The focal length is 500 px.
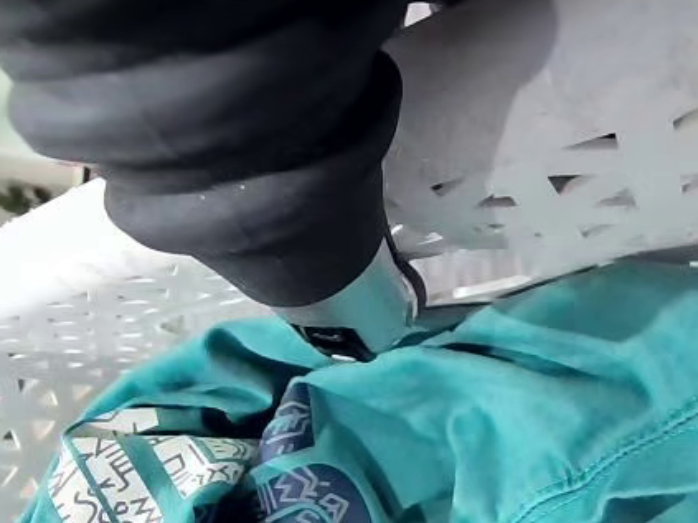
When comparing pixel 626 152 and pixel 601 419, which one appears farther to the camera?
pixel 601 419

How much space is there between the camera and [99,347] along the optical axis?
0.198 meters

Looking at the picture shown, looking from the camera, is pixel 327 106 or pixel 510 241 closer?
pixel 327 106

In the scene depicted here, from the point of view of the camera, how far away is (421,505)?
0.472ft

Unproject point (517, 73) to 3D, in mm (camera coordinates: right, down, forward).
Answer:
(27, -30, 77)

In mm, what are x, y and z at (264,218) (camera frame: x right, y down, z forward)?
(-11, -6, 68)

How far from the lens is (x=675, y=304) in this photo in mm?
114

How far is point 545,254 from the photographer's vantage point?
0.116 metres

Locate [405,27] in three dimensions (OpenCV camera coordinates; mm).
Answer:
(9, -36, 75)

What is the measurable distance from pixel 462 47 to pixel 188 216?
48 mm

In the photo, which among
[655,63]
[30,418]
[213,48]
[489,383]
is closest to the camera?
[213,48]

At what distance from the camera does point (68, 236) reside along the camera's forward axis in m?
0.151

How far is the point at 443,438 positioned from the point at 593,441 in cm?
4.1

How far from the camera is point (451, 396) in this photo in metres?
0.137

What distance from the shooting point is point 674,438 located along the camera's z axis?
0.105 m

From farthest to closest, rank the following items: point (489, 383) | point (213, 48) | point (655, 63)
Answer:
point (489, 383) → point (655, 63) → point (213, 48)

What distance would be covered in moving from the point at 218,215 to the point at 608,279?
10.0 cm

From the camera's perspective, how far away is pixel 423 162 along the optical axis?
0.290 ft

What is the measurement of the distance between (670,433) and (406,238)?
2.79 inches

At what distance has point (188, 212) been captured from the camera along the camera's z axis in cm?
7.0

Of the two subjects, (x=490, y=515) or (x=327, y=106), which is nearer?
(x=327, y=106)

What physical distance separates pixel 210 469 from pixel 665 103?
5.57 inches

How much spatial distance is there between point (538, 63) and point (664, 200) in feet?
0.149
